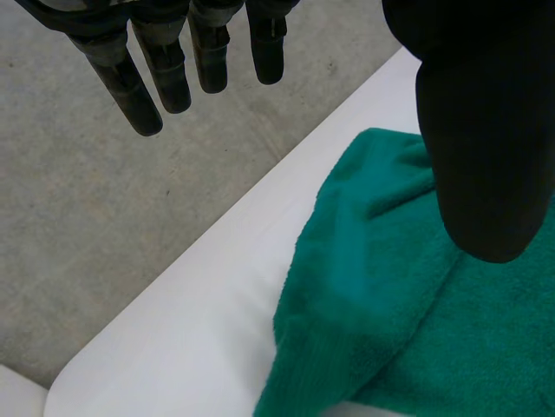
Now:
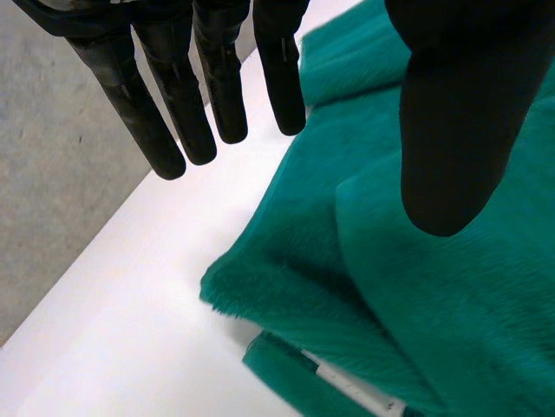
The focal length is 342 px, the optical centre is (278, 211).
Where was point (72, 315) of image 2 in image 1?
[139, 333]
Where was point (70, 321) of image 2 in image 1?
[137, 338]
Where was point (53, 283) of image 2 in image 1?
[127, 303]
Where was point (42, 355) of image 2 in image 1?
[113, 361]
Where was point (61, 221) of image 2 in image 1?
[142, 255]
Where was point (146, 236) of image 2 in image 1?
[205, 279]
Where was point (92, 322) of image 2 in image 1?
[154, 342]
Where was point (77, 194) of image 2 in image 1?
[158, 234]
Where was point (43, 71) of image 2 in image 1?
[151, 142]
